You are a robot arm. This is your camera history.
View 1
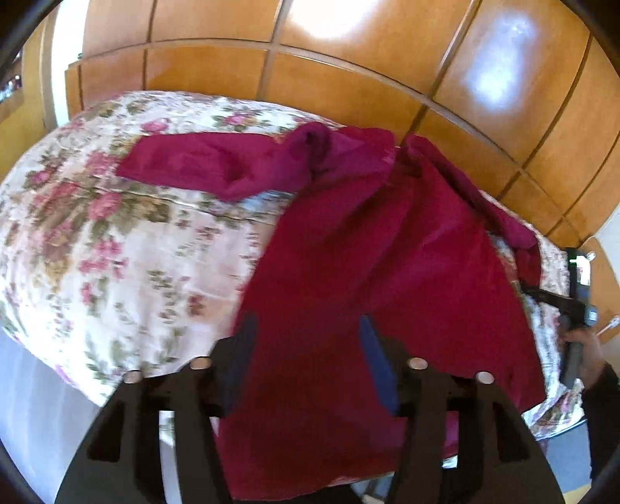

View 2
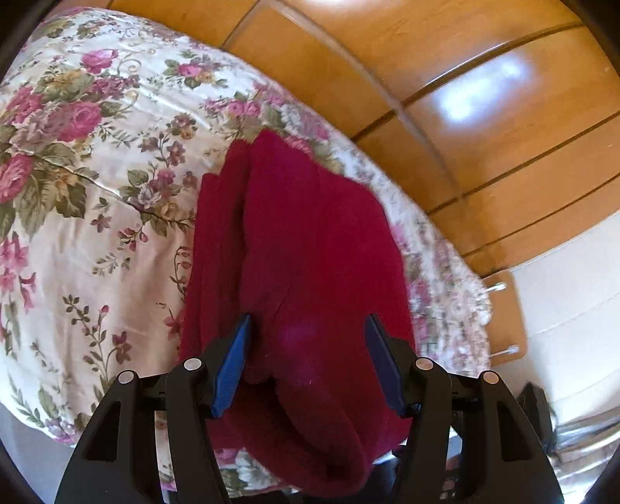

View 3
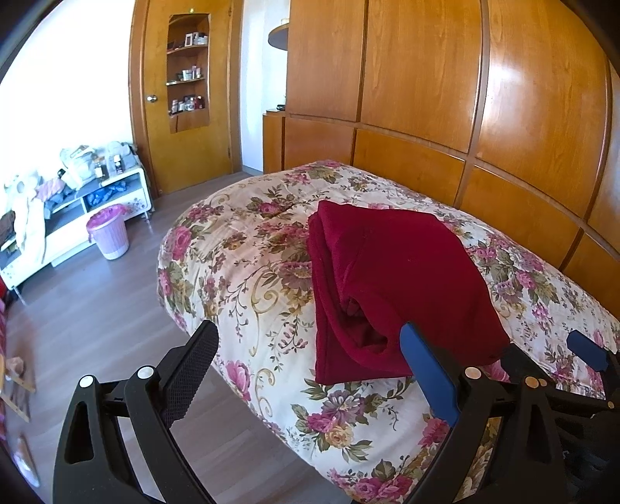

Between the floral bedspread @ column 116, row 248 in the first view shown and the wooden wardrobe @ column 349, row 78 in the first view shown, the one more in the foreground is the floral bedspread.
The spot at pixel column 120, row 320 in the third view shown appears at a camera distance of 79.7 centimetres.
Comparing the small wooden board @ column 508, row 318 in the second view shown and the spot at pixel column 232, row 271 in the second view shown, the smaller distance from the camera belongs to the spot at pixel column 232, row 271 in the second view shown.
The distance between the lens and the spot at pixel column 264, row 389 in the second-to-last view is 12.9 centimetres.
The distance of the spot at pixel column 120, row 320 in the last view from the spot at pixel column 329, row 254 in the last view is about 106.4 centimetres.
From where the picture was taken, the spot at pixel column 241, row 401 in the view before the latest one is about 12.1 centimetres away.
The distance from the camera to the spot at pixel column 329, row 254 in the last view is 26.7 centimetres.
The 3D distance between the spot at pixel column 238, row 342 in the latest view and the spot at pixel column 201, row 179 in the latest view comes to 214.9 centimetres.
